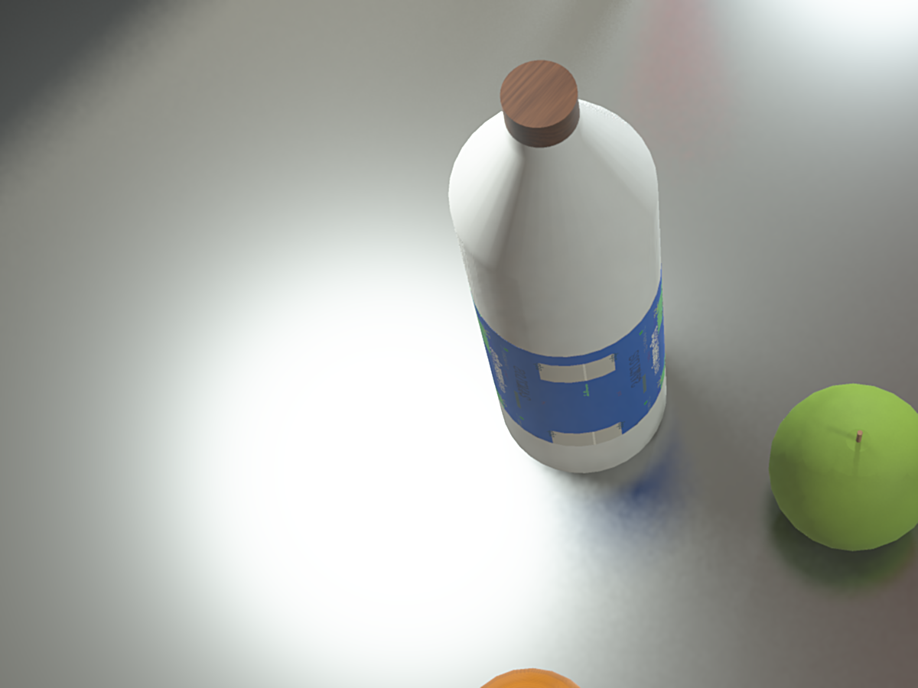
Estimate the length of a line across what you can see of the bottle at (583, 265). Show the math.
True size ≈ 8.6 cm
Edge pixels: (465, 271), (660, 262)
Size in pixels = sqrt((660 - 465)^2 + (271 - 262)^2) = 195 px
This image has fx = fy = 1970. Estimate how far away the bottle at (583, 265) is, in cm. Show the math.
Depth = focal length * true size / size in pixels = 1970 * 8.6 / 195 = 86.9 cm
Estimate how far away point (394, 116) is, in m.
1.12
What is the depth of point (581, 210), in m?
0.79
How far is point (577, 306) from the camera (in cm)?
83.5
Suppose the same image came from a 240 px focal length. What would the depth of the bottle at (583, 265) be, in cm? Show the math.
Depth = focal length * true size / size in pixels = 240 * 8.6 / 195 = 10.6 cm
